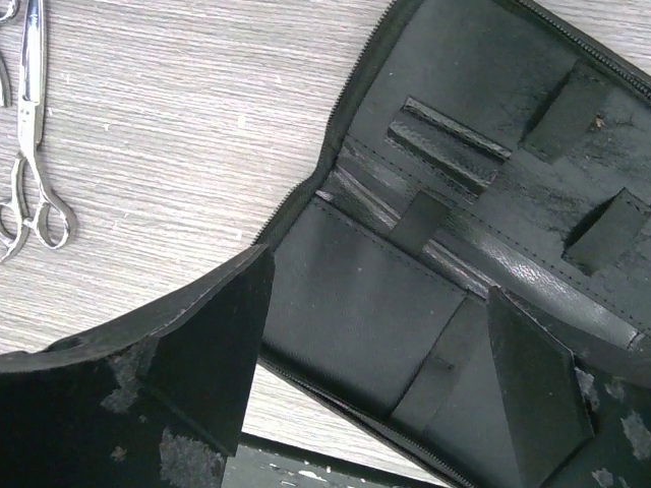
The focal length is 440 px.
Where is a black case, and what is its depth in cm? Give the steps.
Position in the image: (525, 175)
Edge pixels: (411, 456), (650, 78)
Span in the image = √((650 − 411)² + (456 − 78)²) = 447 px
Physical span ≈ 20.3 cm
Depth = focal length × physical span / span in the image = 440 × 20.3 / 447 = 20.0 cm
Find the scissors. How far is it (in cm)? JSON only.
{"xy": [31, 90], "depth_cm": 24.2}
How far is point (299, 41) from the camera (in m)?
0.217
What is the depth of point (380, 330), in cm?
22.5
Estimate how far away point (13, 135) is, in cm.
25.3
